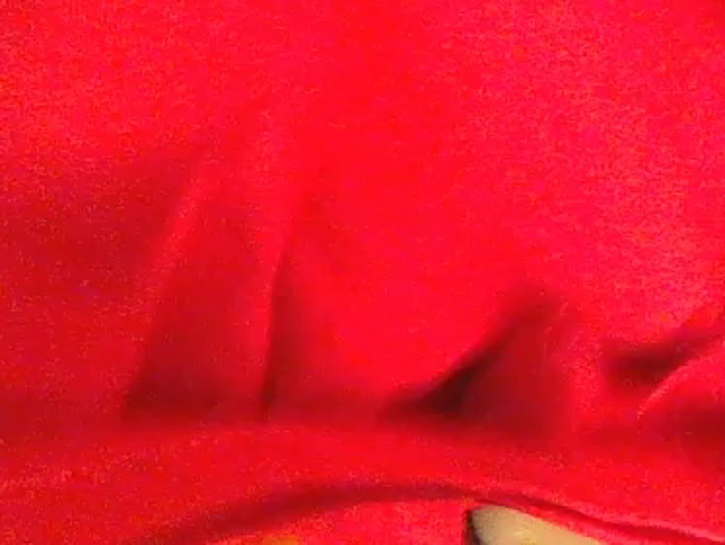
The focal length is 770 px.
**Question:** what depth is the spot at pixel column 483, row 248 at
A rough figure will do.
**Answer:** 113 mm

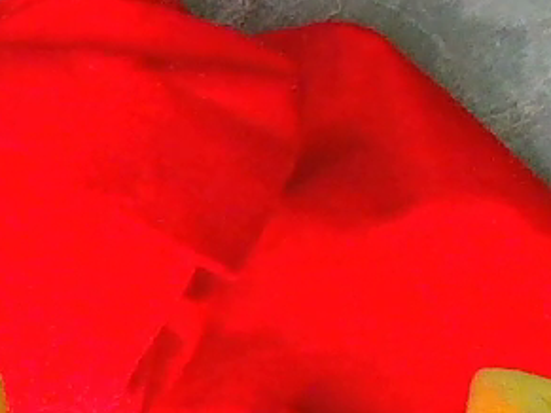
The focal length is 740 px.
**Question:** what depth is the spot at pixel column 133, row 213 at
A rough figure will do.
**Answer:** 134 mm

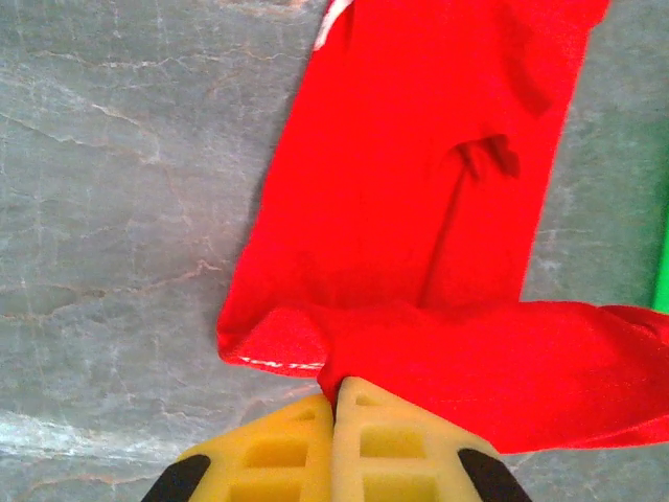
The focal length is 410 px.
**Question:** what depth is the spot at pixel column 151, row 28 at
A rough figure will do.
**Answer:** 229 mm

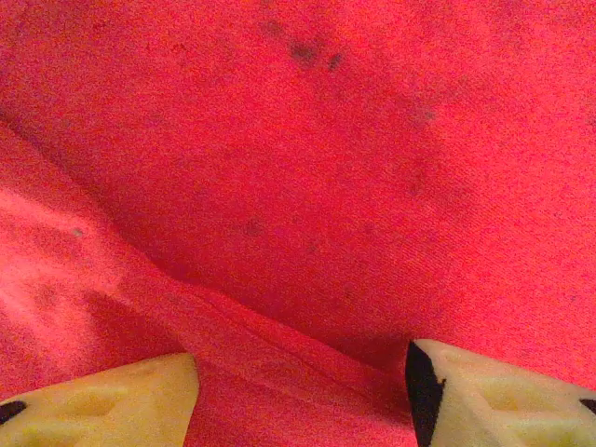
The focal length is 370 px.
**Question:** what depth is the spot at pixel column 267, row 277 at
A rough figure will do.
**Answer:** 87 mm

